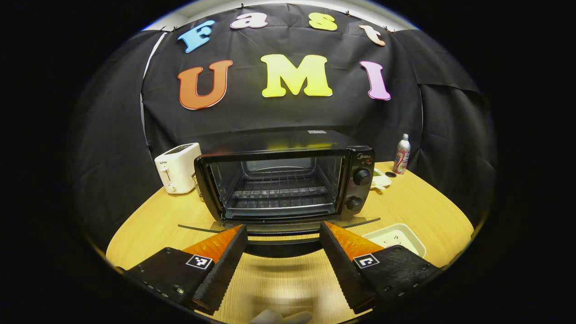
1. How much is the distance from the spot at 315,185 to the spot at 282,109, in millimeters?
approx 411 millimeters
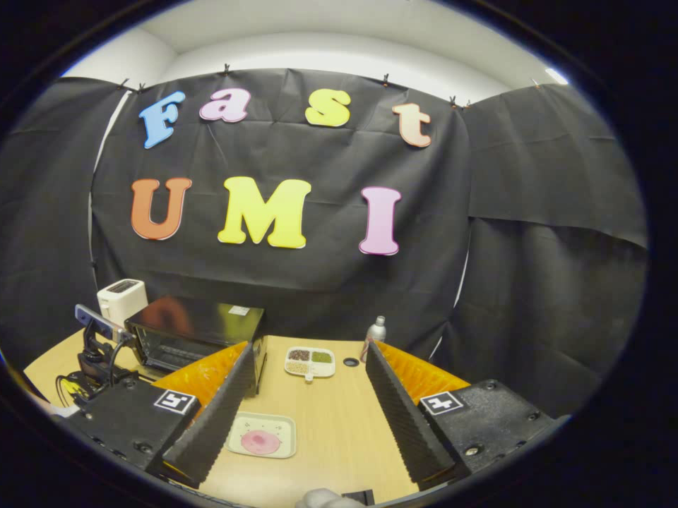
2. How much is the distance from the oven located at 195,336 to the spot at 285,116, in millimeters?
approx 990 millimeters
